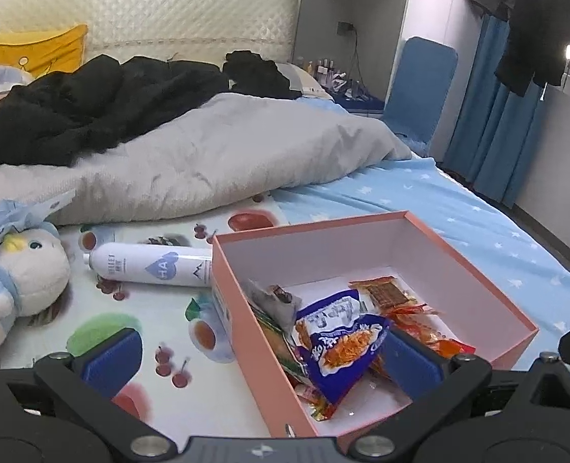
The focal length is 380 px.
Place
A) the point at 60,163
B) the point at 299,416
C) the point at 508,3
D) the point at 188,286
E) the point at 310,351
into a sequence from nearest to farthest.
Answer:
the point at 299,416
the point at 310,351
the point at 188,286
the point at 60,163
the point at 508,3

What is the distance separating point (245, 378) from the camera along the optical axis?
0.443 m

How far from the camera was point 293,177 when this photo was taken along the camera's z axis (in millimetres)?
803

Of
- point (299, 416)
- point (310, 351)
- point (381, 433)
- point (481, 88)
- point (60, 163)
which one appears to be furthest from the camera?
point (481, 88)

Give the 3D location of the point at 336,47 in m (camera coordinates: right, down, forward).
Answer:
(0.330, -1.136, 2.154)

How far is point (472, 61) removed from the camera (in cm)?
214.3

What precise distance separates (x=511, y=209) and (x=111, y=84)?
2.423 m

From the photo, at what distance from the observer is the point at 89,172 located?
612 mm

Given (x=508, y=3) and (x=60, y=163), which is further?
(x=508, y=3)

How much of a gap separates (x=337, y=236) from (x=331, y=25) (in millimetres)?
1949

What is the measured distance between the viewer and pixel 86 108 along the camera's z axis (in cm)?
77.2

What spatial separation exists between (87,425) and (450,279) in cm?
57.5

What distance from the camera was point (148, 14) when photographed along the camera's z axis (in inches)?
62.63

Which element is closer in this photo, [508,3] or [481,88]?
[508,3]

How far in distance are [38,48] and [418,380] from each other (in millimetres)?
1884

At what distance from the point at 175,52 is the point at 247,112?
3.603 feet

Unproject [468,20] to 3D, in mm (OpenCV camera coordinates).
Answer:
(1161, -1328, 1925)

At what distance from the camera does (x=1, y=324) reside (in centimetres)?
37.0

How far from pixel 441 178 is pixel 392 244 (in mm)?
560

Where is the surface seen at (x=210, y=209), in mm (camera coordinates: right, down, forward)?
(-143, -43, 723)

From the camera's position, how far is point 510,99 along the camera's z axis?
1984 mm

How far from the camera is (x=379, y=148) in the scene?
3.285 feet
